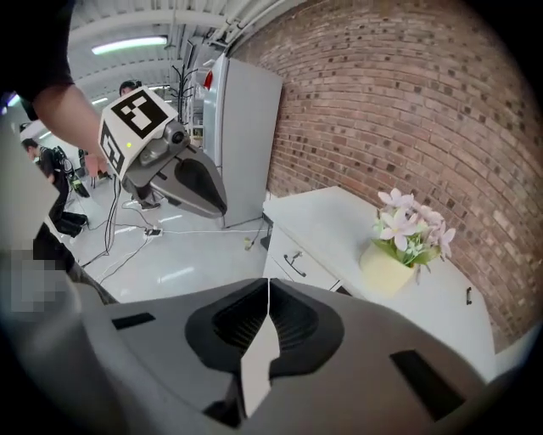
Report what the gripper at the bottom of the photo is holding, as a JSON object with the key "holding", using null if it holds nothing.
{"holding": null}
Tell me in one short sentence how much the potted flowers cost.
The photo doesn't show a price, so I can't tell what the potted flowers cost.
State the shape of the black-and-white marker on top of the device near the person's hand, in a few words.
Square
Under 0.9m from the camera, the drawer near (293, 263)?
Yes
